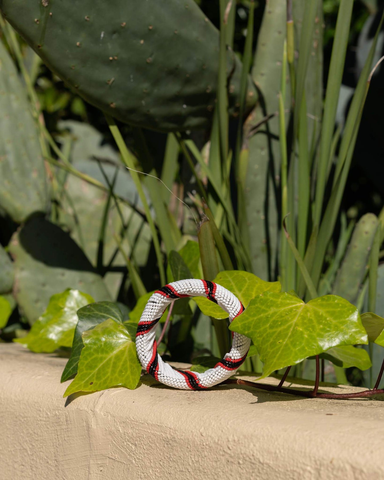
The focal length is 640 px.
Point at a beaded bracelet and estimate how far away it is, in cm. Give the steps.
Pixel: (151, 344)
Endpoints: (188, 389), (189, 280)
Span in pixels = √((189 − 188)² + (389 − 280)²) = 109 px
Actual span ≈ 8.0 cm
Distance from the camera = focal length × actual span ÷ span in pixels = 640 × 8.0 ÷ 109 = 47.0 cm
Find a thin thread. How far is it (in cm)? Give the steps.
Pixel: (166, 188)
Endpoints: (125, 166), (196, 220)
Span in pixels = √((196 − 125)² + (220 − 166)²) = 89 px
Actual span ≈ 7.3 cm
Distance from the camera = focal length × actual span ÷ span in pixels = 640 × 7.3 ÷ 89 = 52.5 cm
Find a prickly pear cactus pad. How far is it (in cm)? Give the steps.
Pixel: (50, 267)
Endpoints: (14, 234), (101, 300)
Span in pixels = √((101 − 14)² + (300 − 234)²) = 109 px
Actual span ≈ 13.0 cm
Distance from the camera = focal length × actual span ÷ span in pixels = 640 × 13.0 ÷ 109 = 76.3 cm
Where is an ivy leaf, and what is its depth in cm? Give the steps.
Pixel: (297, 327)
Endpoints: (230, 329), (362, 324)
Span in pixels = √((362 − 230)² + (329 − 324)²) = 132 px
Actual span ≈ 8.9 cm
Distance from the camera = focal length × actual span ÷ span in pixels = 640 × 8.9 ÷ 132 = 43.2 cm
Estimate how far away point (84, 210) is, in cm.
97.3
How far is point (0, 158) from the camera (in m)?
0.795
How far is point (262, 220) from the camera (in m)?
0.698
